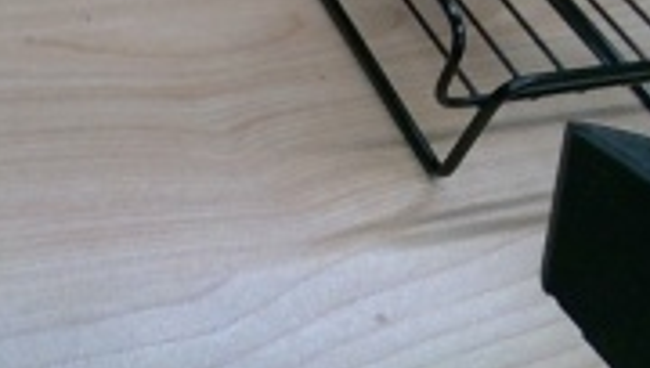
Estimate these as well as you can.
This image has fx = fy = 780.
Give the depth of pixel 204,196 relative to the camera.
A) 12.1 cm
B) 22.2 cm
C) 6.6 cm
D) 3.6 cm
B)
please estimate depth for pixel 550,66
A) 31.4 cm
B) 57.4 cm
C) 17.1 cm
A)
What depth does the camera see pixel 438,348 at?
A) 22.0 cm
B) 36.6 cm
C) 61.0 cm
A)
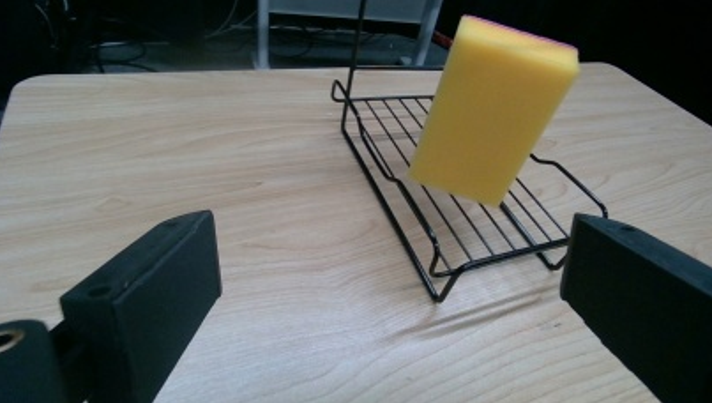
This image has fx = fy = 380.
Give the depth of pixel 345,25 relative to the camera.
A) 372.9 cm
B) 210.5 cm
B)
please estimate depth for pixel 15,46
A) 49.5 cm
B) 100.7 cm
B)
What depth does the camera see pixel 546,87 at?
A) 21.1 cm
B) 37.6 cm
A)
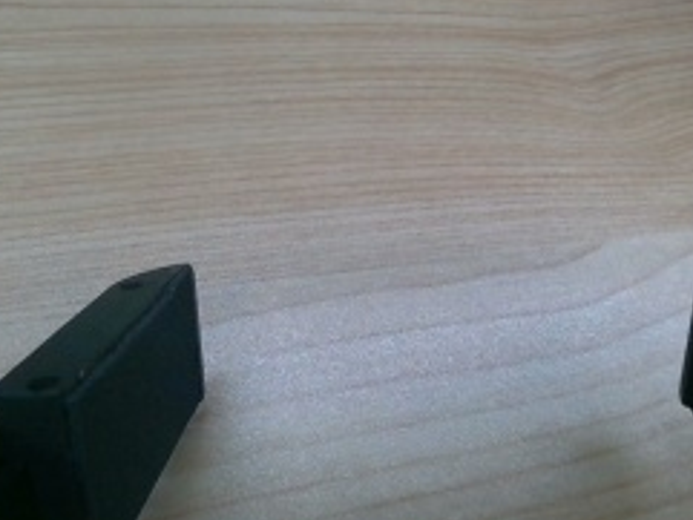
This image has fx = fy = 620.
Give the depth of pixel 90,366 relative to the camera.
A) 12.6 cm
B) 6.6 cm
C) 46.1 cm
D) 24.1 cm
B)
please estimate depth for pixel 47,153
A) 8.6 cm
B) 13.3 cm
B)
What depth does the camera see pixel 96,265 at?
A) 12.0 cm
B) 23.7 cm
A)
